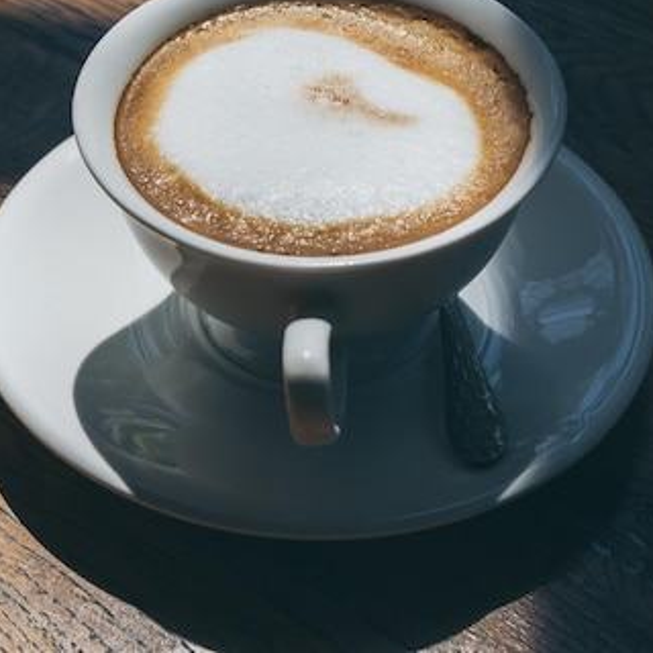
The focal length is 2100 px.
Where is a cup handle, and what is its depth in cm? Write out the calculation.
Pixel: (309, 382)
Edges: (305, 319), (315, 445)
Apparent size = √((315 - 305)² + (445 - 319)²) = 126 px
Physical size ≈ 2.5 cm
Depth = focal length × physical size / apparent size = 2100 × 2.5 / 126 = 41.7 cm
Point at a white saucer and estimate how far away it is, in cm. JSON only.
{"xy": [231, 417], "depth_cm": 45.5}
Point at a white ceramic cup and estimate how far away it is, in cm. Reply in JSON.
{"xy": [292, 280], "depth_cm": 41.6}
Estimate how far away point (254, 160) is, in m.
0.447
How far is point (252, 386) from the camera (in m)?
0.463
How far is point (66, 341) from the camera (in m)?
0.469
